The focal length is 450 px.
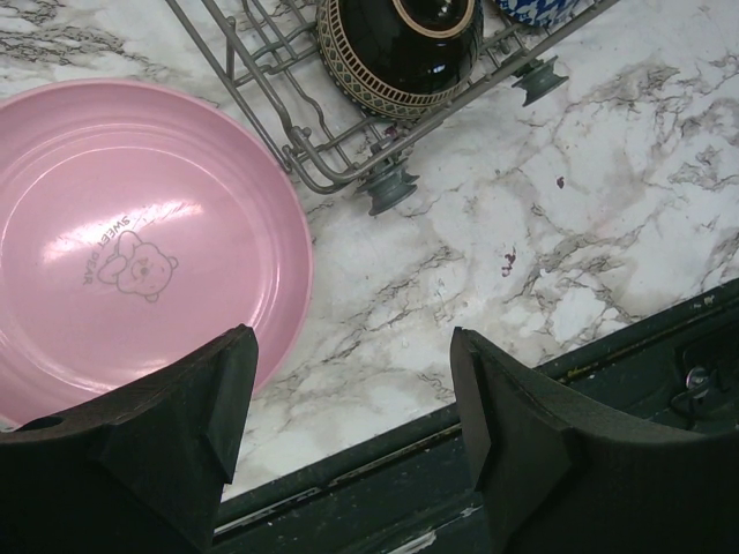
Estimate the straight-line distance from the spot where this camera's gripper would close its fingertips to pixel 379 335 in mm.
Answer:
182

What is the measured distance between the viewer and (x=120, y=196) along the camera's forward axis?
0.857ft

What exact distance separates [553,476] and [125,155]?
10.93 inches

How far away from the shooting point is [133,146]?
0.858ft

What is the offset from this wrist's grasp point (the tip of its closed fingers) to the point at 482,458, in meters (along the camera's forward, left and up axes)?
(-0.035, -0.034, -0.026)

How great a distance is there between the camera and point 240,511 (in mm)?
305

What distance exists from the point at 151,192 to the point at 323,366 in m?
0.157

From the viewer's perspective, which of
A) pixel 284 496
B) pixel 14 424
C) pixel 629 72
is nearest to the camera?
pixel 14 424

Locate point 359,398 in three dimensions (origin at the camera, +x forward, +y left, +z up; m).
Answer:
(0.327, 0.010, -0.084)

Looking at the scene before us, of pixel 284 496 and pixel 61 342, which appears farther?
pixel 284 496

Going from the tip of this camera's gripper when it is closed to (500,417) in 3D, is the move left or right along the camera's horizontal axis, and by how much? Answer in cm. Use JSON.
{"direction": "right", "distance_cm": 3.5}

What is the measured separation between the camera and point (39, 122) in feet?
0.784

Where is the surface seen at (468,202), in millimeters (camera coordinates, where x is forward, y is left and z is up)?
(348, -73, 62)

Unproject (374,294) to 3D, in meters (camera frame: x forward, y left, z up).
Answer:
(0.327, -0.001, -0.009)

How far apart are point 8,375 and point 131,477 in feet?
0.767

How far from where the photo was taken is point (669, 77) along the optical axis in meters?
0.408

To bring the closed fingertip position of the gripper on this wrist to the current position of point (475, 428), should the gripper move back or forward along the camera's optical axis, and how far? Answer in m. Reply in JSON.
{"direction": "back", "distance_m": 0.027}

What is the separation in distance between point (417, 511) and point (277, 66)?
0.334 meters

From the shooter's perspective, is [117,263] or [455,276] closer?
[117,263]

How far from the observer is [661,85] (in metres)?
0.405

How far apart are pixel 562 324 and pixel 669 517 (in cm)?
35.5

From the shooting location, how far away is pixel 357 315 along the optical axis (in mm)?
324

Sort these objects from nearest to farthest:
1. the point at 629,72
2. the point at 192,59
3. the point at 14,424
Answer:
the point at 14,424 < the point at 192,59 < the point at 629,72

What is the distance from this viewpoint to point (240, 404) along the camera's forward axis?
0.133 m

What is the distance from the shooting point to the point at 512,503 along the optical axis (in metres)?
0.091

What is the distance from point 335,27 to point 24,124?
0.178 metres

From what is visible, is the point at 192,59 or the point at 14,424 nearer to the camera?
the point at 14,424
